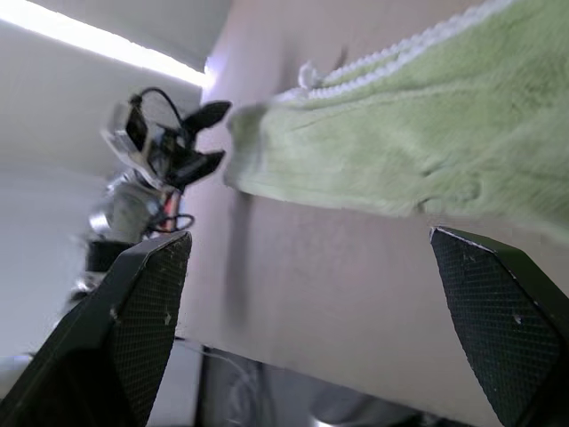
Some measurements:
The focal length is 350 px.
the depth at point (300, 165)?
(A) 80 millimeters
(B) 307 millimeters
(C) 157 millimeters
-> (B) 307 millimeters
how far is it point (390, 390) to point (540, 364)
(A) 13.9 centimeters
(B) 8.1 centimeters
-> (A) 13.9 centimeters
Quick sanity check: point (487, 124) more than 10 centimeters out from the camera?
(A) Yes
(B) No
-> (A) Yes
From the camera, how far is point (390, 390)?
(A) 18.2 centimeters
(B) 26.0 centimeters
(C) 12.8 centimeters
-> (A) 18.2 centimeters
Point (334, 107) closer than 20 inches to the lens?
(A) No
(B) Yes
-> (B) Yes
